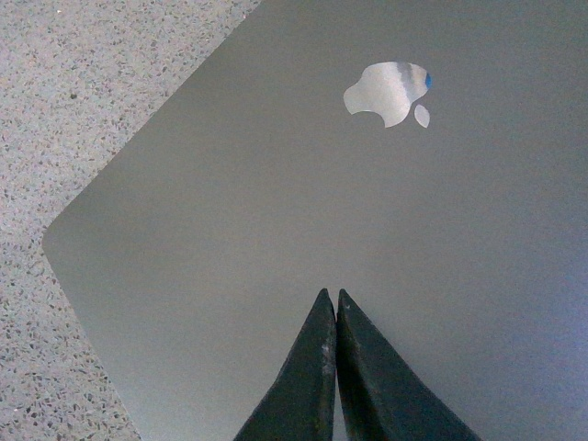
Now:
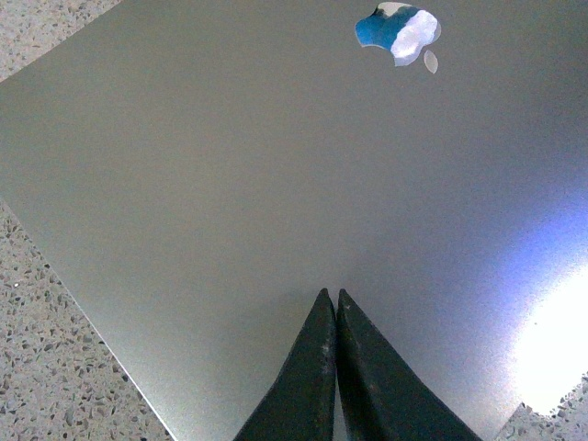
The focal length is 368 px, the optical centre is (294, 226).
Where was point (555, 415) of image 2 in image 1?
out of view
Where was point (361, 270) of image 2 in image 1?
hidden
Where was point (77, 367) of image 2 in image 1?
out of view
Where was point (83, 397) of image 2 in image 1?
out of view
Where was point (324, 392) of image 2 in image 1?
on the gripper
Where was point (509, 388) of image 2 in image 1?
out of view
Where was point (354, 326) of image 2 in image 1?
on the gripper
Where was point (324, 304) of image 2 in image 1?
on the gripper
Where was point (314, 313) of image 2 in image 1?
on the gripper
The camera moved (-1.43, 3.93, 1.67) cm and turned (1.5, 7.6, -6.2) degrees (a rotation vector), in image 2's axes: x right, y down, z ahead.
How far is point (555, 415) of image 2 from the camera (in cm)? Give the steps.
In image 1: out of view, so can't triangulate
Depth by eye ≈ 10.9 cm
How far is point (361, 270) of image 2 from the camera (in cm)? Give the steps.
In image 1: hidden, so can't triangulate
Depth by eye ≈ 10.8 cm
